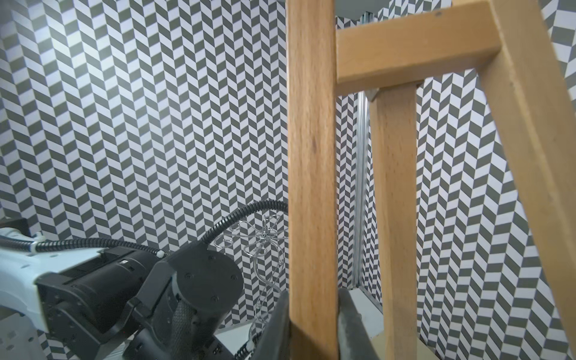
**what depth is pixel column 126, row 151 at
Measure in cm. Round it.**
56 cm

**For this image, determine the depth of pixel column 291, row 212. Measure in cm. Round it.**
8 cm

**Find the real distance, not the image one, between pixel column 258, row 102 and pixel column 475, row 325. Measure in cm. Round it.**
77 cm

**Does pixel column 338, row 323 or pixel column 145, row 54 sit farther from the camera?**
Pixel column 145, row 54

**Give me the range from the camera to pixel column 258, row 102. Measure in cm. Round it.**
63 cm

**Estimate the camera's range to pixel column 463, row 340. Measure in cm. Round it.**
49 cm

